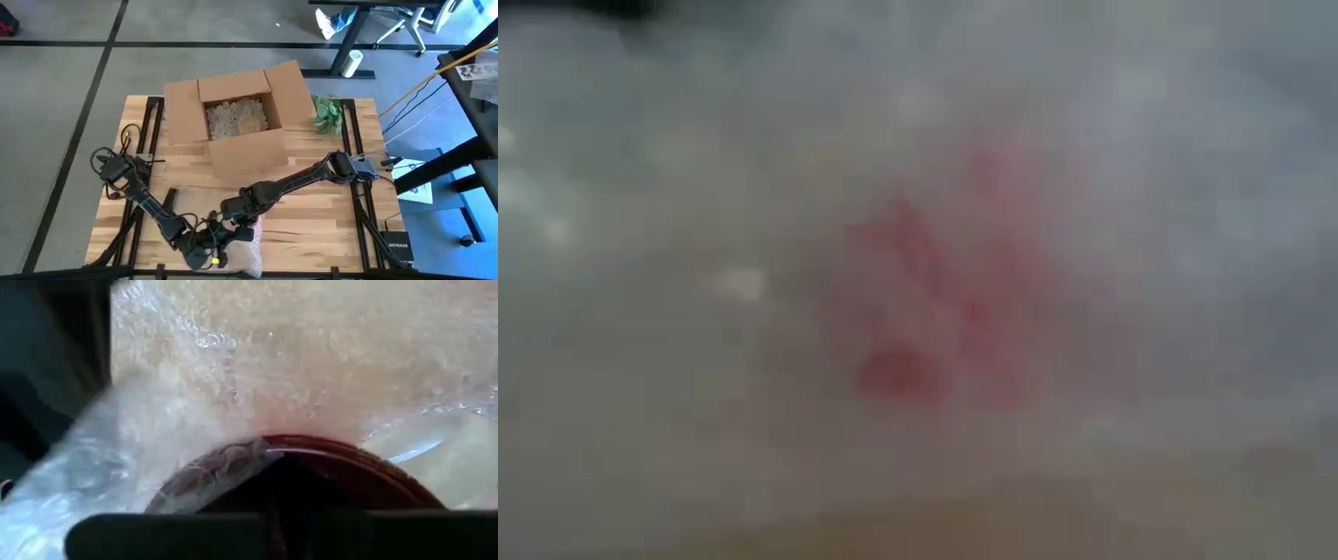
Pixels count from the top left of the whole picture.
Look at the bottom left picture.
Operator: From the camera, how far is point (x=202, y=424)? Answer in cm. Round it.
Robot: 17
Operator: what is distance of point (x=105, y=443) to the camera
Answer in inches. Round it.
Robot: 7
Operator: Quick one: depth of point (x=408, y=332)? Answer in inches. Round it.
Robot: 5
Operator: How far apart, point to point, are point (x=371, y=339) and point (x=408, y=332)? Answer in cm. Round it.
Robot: 2
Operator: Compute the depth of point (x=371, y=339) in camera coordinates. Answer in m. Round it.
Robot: 0.14
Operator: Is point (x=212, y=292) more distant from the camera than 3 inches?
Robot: Yep.
